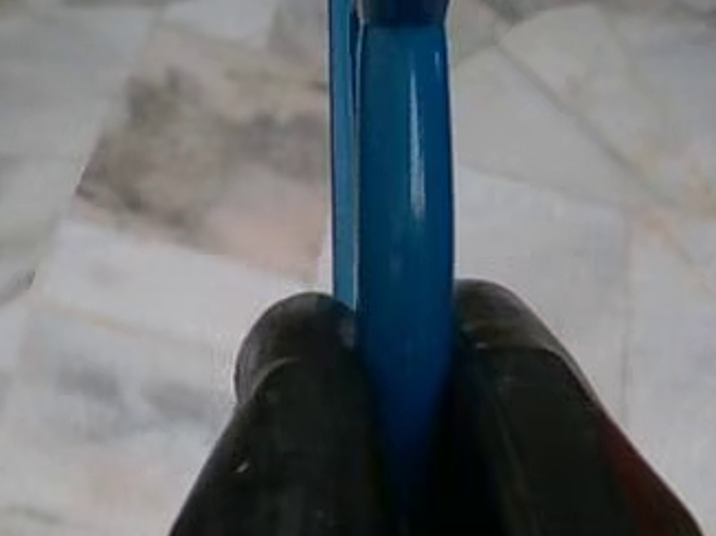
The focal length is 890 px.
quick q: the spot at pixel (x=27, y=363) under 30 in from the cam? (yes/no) no
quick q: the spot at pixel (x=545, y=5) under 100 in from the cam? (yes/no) yes
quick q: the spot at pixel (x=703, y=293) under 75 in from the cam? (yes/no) yes
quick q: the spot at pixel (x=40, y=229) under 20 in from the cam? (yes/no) no
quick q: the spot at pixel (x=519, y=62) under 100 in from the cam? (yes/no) yes
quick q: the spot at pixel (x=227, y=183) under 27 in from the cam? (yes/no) no
